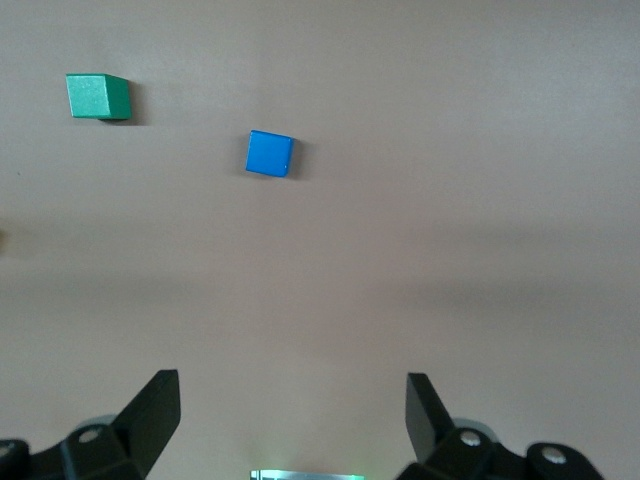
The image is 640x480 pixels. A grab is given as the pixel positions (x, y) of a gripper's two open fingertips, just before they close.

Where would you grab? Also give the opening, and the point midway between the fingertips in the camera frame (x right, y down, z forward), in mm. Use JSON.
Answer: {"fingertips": [[103, 125], [105, 70]], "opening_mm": 66, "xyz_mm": [-277, -181, 486]}

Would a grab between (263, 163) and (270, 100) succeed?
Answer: No

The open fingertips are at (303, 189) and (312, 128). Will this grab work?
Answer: No

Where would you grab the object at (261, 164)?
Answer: [[244, 148], [300, 159]]

